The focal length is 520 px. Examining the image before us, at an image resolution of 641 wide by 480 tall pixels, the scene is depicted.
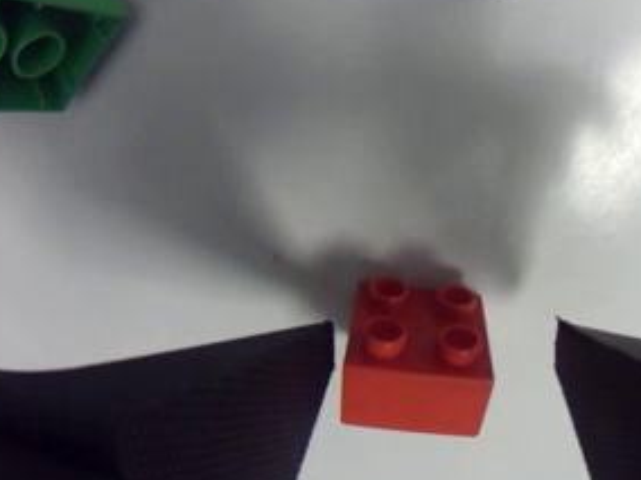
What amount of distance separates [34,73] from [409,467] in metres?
0.161

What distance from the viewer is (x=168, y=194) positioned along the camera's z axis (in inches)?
5.01

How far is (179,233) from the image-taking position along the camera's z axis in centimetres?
13.2

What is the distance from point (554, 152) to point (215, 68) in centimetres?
7.8

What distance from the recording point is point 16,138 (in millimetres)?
130

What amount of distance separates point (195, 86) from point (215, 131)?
12mm

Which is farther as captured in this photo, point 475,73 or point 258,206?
point 258,206

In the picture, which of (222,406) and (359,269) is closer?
(222,406)

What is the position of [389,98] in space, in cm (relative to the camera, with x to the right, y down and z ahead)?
(1.4, -3.0, 10.5)

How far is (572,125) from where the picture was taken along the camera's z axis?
0.324ft

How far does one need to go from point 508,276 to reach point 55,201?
5.02 inches

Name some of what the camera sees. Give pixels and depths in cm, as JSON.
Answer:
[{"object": "small red brick", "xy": [420, 357], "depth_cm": 10.4}]

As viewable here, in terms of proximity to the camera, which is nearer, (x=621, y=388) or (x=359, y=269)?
(x=621, y=388)

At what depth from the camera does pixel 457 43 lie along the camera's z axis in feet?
0.315

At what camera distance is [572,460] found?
15.2cm

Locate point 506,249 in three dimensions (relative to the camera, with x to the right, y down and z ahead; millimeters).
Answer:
(44, 2, 116)

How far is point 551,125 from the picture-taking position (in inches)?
3.94

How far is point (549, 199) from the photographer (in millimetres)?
108
